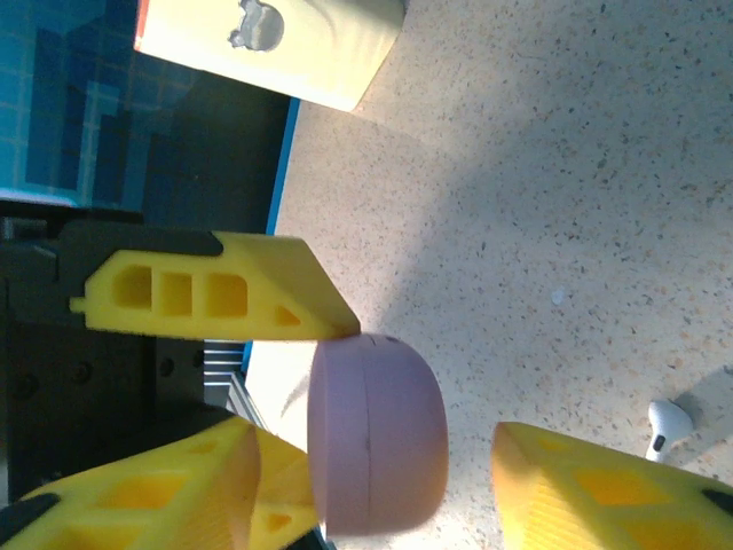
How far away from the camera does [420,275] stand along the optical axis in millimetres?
341

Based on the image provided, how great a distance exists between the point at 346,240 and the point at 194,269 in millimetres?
347

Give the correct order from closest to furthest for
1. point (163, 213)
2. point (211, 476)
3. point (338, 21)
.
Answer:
1. point (211, 476)
2. point (338, 21)
3. point (163, 213)

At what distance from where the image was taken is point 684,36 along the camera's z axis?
0.198 meters

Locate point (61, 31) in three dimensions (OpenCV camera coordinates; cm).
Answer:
(-35.4, -28.7, 51.3)

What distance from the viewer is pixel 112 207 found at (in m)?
0.583

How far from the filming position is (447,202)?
1.062 ft

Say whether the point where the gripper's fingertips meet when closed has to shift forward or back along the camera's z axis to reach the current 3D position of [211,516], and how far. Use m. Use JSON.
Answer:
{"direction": "back", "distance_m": 0.025}

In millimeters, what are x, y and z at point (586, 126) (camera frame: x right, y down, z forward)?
(115, -81, 234)

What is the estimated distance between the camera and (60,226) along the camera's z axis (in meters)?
0.125

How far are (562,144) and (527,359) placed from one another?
0.120m

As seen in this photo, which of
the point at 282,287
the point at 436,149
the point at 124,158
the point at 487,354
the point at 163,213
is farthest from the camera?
the point at 163,213

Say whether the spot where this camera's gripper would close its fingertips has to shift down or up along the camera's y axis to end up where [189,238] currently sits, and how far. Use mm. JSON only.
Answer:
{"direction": "up", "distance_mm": 44}

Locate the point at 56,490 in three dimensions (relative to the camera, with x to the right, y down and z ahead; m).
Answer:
(-0.046, 0.031, 0.065)

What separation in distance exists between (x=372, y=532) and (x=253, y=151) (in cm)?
63.7

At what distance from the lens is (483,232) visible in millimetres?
290

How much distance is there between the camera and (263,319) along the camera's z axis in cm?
10.3

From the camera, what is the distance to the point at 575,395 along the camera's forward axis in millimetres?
224

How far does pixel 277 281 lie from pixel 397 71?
1.153ft

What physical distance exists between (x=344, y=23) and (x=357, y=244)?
191 millimetres

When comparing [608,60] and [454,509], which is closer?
[608,60]

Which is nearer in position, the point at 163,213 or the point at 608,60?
the point at 608,60

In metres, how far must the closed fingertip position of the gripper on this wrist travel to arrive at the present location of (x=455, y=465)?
0.222

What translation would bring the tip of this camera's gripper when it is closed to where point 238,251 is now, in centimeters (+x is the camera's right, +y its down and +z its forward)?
(-3.1, -4.1, 1.0)

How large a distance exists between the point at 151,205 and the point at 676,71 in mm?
593

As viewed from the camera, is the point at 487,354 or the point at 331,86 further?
the point at 331,86

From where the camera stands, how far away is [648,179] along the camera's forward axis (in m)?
0.205
